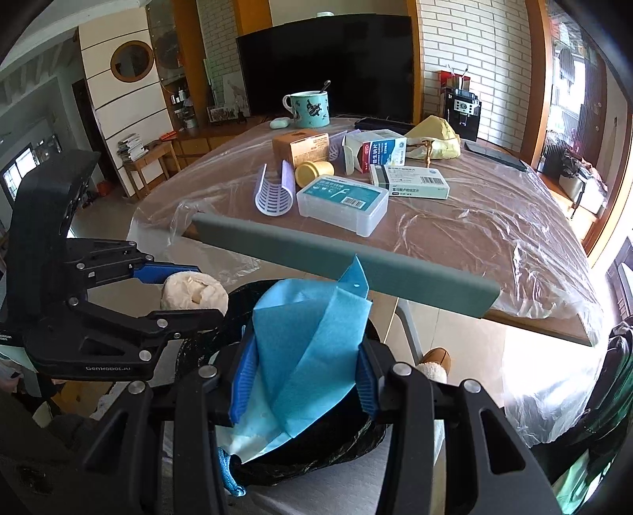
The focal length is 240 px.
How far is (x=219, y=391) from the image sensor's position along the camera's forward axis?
7.0 centimetres

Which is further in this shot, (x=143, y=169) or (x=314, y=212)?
(x=143, y=169)

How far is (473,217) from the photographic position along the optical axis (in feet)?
0.733

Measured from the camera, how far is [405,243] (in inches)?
8.18

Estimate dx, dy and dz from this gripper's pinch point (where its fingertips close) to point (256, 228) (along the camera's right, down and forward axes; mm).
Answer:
(-44, -71, 85)

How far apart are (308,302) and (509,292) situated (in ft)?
0.606

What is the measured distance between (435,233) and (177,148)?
268.7 centimetres

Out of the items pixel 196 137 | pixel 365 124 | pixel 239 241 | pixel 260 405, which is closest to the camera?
pixel 260 405

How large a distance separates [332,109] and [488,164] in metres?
1.406

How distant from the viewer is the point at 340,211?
0.218 metres

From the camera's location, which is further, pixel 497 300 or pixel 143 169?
pixel 143 169

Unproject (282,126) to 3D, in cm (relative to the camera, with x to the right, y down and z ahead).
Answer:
(-5.2, -33.2, 50.8)

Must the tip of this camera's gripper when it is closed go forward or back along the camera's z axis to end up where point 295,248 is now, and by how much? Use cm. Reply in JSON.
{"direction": "forward", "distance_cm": 7.4}

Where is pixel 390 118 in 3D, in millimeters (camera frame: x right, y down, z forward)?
(542, -939, 1265)

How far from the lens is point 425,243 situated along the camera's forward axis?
205 millimetres

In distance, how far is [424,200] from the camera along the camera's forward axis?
25.1cm

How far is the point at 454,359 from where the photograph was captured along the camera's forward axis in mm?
843

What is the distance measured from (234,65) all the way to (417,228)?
8.217 ft

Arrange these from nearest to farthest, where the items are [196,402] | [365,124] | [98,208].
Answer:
[196,402] < [365,124] < [98,208]

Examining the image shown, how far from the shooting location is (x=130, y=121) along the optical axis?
1.742 metres

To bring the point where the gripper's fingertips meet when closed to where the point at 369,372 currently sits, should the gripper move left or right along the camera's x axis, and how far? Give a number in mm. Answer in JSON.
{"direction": "right", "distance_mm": 22}

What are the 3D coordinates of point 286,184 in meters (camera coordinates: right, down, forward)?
(-0.018, -0.082, 0.234)

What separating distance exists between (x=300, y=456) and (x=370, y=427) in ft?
0.237

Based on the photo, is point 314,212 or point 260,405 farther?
point 314,212

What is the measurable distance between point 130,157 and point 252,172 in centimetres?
235.6

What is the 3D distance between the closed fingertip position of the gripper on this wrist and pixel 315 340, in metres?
0.036

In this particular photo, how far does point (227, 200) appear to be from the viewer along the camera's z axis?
0.946ft
